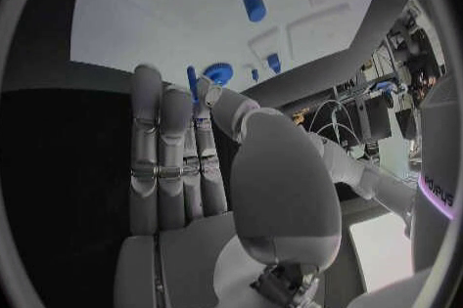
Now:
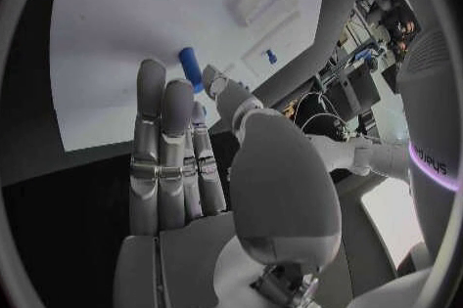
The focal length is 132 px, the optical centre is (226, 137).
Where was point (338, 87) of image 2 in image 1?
[353, 109]
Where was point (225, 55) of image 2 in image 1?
[274, 13]
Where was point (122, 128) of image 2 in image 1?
[141, 55]
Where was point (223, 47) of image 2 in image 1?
[276, 3]
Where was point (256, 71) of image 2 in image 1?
[293, 51]
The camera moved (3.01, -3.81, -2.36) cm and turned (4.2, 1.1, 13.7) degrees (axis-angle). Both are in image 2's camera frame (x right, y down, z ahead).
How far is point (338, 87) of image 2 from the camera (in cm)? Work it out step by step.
Same point in image 1: (353, 109)
Lens distortion: too large to triangulate
Depth ~ 89.1 cm
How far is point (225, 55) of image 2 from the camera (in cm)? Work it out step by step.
Same point in image 1: (274, 13)
Lens distortion: too large to triangulate
Depth ~ 17.1 cm
